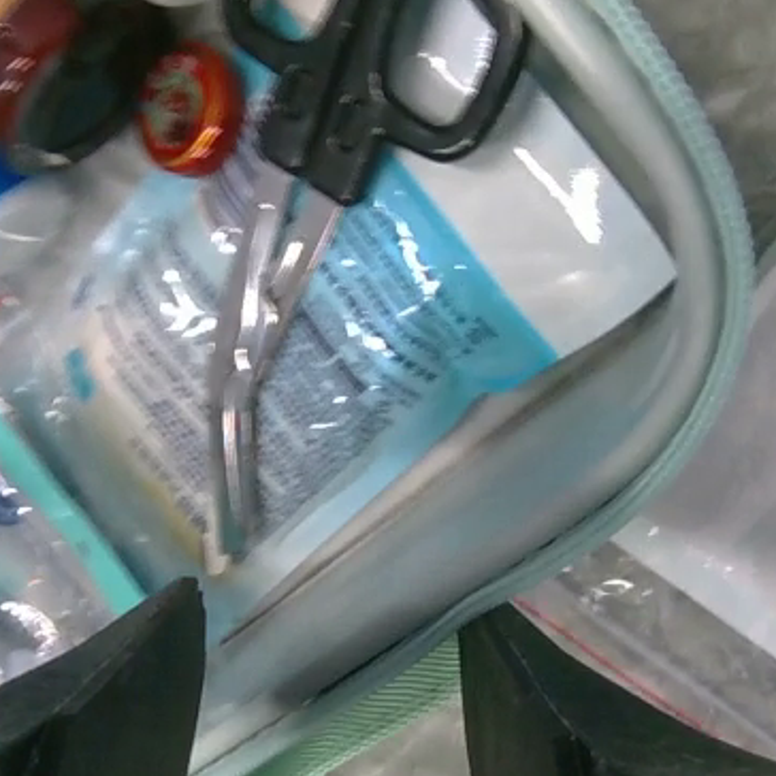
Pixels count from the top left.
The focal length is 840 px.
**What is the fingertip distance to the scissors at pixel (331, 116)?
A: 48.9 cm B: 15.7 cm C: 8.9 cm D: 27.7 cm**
C: 8.9 cm

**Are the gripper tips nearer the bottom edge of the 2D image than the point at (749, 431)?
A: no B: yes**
B: yes

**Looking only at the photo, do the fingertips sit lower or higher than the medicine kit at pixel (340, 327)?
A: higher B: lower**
B: lower

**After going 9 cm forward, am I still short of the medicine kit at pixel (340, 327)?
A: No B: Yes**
A: No

